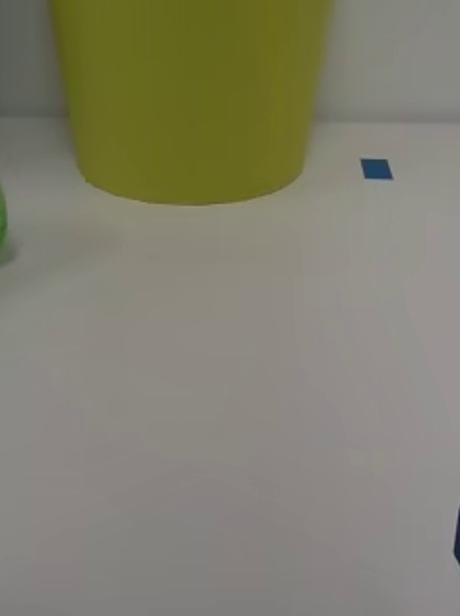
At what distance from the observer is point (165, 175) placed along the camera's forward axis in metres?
0.460

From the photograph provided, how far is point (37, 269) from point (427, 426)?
0.212 metres

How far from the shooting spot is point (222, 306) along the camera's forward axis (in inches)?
14.54

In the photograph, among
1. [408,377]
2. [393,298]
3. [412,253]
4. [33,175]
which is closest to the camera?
[408,377]

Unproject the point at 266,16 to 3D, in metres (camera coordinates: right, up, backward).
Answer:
(0.020, 0.159, -0.416)

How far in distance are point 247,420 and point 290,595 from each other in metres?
0.081

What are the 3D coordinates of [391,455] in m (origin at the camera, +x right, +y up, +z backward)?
(0.058, -0.054, -0.283)

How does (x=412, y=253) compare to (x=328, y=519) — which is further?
(x=412, y=253)

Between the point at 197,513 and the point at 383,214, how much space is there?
0.265 meters

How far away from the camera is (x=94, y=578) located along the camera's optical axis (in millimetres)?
229

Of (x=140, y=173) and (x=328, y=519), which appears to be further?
(x=140, y=173)

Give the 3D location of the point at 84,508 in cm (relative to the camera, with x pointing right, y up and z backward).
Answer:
(-4.9, -6.8, -25.4)

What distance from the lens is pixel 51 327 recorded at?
347 mm

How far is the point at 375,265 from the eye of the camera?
410 millimetres

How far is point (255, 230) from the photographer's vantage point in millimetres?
441

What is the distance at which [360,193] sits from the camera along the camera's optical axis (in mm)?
493

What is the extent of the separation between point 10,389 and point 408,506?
0.161 m

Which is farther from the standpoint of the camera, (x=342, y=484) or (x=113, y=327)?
(x=113, y=327)

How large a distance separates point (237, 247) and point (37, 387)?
0.513ft

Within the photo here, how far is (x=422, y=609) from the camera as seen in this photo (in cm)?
22.6

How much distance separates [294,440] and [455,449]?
0.059 meters

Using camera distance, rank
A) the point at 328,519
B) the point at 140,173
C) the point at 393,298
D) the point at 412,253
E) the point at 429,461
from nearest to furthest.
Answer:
1. the point at 328,519
2. the point at 429,461
3. the point at 393,298
4. the point at 412,253
5. the point at 140,173

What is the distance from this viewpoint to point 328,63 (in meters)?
0.597
